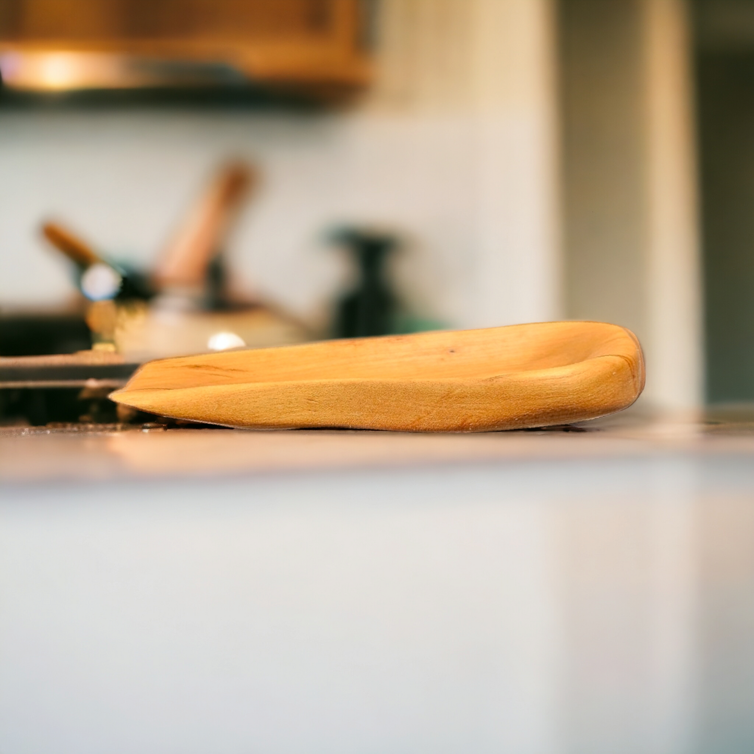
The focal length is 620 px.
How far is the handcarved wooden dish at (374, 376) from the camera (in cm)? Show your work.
Endpoints: (113, 399), (643, 356)
Real span ≈ 25.2 cm
Span in the image = √((643 − 113)² + (399 − 356)²) = 532 px
Distance from the camera = focal length × real span / span in the image = 620 × 25.2 / 532 = 29.4 cm
